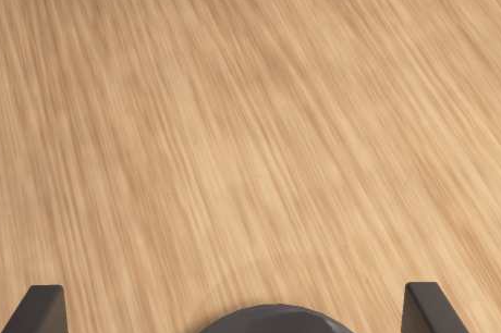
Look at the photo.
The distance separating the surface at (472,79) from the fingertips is 0.449 metres.
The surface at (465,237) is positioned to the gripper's right.
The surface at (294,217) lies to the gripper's right.
